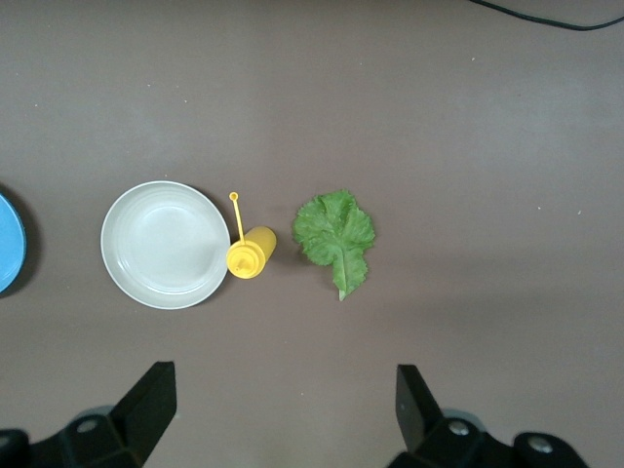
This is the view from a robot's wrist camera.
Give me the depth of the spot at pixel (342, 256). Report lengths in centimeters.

Approximately 57 centimeters.

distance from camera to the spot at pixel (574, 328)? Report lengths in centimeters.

It's roughly 61 centimeters from the lens.

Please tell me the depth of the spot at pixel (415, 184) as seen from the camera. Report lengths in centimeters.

The camera is 58 centimeters from the spot at pixel (415, 184).

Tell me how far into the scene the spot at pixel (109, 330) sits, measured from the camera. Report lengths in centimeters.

Estimated at 61 centimeters.

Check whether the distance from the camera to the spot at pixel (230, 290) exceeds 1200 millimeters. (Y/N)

N.

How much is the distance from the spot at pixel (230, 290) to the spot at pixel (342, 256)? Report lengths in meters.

Best guess: 0.19 meters.

